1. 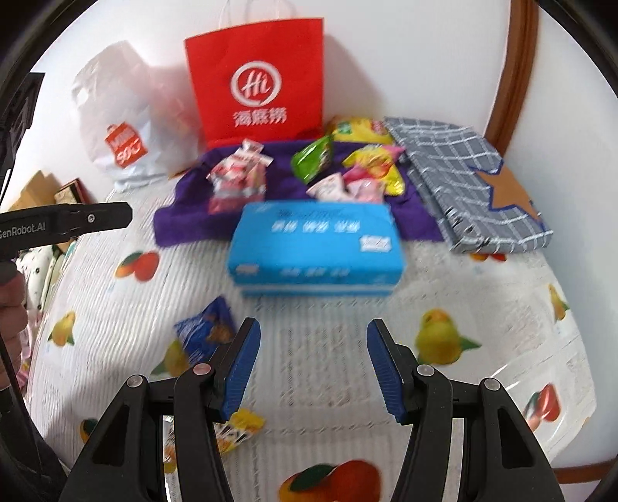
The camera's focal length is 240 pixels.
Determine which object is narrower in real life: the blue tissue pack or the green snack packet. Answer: the green snack packet
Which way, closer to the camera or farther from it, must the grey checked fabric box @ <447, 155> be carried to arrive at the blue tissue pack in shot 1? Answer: closer
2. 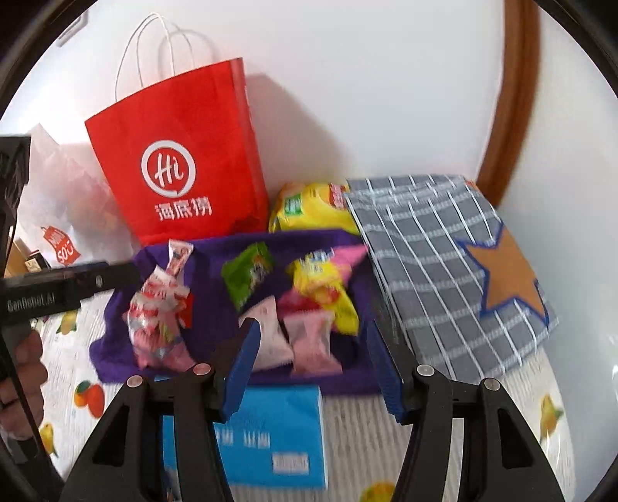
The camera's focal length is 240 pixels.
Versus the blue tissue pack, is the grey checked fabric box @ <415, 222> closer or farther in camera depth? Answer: farther
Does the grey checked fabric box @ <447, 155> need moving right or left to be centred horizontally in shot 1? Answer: left
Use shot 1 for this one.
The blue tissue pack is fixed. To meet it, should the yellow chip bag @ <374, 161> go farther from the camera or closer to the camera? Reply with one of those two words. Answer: closer
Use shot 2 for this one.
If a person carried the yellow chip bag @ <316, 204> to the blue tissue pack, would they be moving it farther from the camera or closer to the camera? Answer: closer
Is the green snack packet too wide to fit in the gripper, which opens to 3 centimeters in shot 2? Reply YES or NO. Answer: YES
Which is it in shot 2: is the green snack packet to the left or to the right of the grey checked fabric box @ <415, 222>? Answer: left
